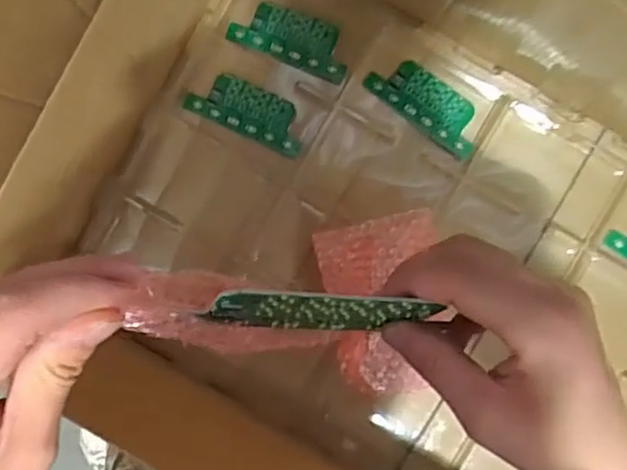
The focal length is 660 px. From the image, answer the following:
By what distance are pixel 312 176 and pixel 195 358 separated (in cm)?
22.6

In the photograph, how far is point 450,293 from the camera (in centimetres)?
25.6

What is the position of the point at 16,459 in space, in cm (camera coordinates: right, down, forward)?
(-9.6, 7.3, 21.0)

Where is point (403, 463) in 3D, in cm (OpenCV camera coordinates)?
(10.1, 25.6, 73.8)

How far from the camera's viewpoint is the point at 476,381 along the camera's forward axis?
0.271 meters

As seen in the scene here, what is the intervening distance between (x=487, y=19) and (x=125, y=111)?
0.369m

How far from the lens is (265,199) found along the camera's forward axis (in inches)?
28.59

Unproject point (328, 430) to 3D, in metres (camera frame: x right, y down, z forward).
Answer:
(0.016, 0.216, 0.724)

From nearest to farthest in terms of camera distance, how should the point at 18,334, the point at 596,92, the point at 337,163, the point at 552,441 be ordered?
1. the point at 18,334
2. the point at 552,441
3. the point at 596,92
4. the point at 337,163

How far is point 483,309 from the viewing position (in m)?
0.251

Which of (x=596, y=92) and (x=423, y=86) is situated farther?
(x=423, y=86)

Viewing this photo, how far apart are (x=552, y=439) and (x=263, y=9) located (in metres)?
0.577

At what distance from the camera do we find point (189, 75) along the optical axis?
0.706 m

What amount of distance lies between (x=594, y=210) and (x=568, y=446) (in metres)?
0.512

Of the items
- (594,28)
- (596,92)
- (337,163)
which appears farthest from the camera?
(337,163)

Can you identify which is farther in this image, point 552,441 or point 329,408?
point 329,408

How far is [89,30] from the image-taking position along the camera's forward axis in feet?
1.651

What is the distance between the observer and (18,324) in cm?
19.9

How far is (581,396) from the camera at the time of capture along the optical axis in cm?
25.2

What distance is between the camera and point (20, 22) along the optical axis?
1.218ft

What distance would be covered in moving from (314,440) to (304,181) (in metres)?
0.285

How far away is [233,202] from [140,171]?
110 millimetres
